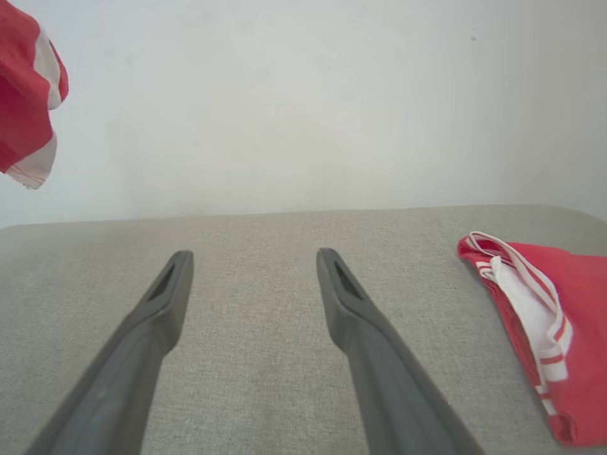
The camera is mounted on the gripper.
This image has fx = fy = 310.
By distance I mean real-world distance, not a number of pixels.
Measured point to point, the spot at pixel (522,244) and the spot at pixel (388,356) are 30.7 centimetres apart.
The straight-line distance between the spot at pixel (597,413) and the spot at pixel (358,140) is 49.4 centimetres.
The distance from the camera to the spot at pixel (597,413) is 17.4 centimetres.
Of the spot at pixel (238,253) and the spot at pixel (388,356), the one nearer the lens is the spot at pixel (388,356).
